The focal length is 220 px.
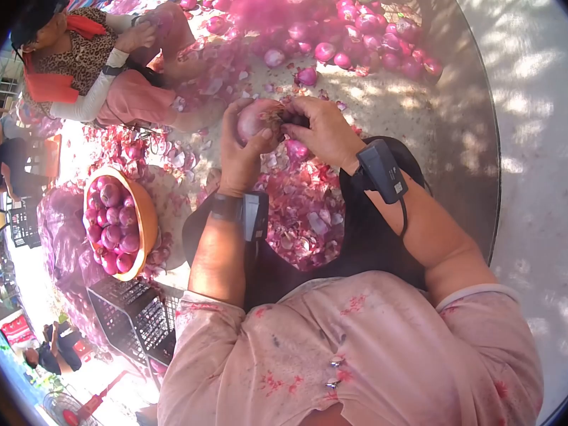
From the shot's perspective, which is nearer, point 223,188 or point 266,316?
point 266,316

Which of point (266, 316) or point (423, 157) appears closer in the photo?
point (266, 316)

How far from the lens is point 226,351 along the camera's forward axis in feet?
0.744

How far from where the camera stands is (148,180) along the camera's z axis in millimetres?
893

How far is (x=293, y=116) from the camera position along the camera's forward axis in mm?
299

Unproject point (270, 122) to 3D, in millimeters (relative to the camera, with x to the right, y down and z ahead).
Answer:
(-19, -124, 282)

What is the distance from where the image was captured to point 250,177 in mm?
302

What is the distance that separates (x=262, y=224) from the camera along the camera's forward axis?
301mm

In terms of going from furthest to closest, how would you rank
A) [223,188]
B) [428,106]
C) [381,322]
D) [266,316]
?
[428,106] > [223,188] > [266,316] > [381,322]

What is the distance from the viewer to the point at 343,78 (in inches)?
28.05

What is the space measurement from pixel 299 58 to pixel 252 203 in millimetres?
748

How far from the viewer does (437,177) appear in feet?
2.293

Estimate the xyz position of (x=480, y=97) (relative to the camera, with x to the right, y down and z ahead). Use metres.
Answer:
(0.605, -0.356, 0.392)

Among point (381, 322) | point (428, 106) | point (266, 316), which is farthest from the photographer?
point (428, 106)

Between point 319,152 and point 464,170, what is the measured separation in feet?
2.017

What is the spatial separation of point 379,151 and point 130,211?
83.2 centimetres

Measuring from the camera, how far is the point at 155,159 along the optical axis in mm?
859

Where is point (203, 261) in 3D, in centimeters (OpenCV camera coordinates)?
(-12.4, 7.4, 31.4)

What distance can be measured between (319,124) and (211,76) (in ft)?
2.534

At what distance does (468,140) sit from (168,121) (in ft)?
3.382

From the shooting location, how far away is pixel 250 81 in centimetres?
75.1

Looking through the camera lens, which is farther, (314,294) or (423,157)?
(423,157)

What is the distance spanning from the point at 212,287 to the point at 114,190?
723 millimetres
